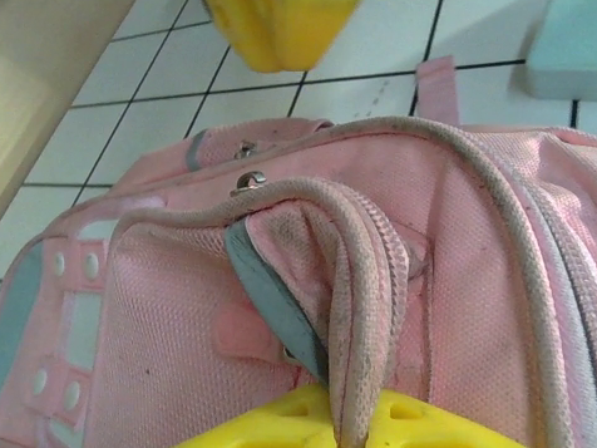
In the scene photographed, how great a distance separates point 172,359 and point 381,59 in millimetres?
297

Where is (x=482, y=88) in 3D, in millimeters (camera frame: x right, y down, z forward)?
(119, -88, 314)

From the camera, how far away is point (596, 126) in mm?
264

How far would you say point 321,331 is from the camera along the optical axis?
9.9 centimetres

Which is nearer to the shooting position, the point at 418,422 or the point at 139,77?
the point at 418,422

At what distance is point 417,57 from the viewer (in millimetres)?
356

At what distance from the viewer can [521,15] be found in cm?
33.0

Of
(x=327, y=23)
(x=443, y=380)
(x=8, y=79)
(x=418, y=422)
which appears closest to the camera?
(x=418, y=422)

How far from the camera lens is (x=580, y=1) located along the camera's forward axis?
0.284 m

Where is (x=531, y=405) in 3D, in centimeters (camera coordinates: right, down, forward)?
(4.2, 3.2, 8.5)

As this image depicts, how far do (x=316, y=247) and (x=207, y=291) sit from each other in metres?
0.048

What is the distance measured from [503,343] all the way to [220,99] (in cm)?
38.6

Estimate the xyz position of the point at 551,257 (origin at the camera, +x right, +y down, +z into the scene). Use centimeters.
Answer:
(4.9, 0.7, 9.3)

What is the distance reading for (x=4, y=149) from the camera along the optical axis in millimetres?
537

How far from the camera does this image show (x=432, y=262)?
109 mm

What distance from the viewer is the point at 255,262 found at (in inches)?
4.55

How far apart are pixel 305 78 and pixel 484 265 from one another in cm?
32.8

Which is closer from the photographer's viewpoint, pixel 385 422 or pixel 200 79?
pixel 385 422

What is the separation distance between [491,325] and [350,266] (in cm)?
3.1

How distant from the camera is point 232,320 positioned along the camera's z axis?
0.133 metres

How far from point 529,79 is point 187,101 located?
0.297m

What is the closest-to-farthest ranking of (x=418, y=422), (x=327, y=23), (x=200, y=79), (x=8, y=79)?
(x=418, y=422) → (x=327, y=23) → (x=200, y=79) → (x=8, y=79)
